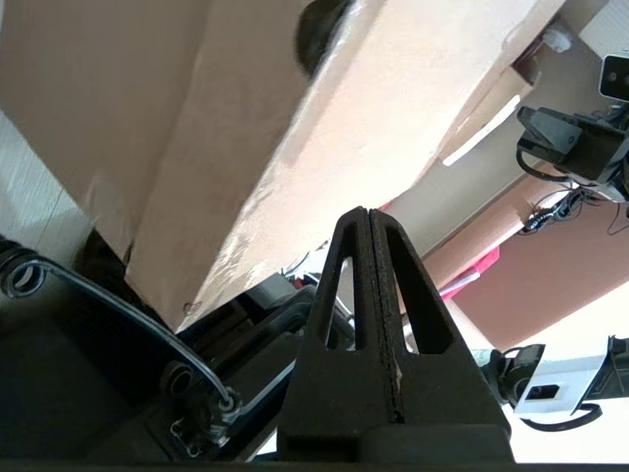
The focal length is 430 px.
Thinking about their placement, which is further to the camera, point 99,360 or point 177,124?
point 99,360

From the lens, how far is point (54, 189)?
352 mm

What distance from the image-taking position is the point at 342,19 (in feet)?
0.404

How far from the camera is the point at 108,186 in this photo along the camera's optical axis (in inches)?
8.35

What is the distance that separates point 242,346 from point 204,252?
199mm

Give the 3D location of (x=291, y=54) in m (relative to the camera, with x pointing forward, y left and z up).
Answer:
(0.134, 0.007, 0.057)

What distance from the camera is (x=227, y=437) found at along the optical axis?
0.323m

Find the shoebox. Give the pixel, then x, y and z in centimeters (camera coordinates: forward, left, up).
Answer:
(225,150), at (16.3, 3.4, 3.2)

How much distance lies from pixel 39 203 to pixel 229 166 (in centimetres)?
26.4

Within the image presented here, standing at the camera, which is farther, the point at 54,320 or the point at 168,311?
the point at 54,320

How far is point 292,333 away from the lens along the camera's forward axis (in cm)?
39.7

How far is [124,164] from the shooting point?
200mm

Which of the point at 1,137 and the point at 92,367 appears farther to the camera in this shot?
the point at 92,367

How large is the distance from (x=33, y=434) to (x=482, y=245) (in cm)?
108.9

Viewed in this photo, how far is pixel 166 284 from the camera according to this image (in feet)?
0.695

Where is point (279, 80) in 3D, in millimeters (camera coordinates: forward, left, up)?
(140, 11, 51)

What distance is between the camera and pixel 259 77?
0.144m

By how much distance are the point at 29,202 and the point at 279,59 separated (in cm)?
29.6
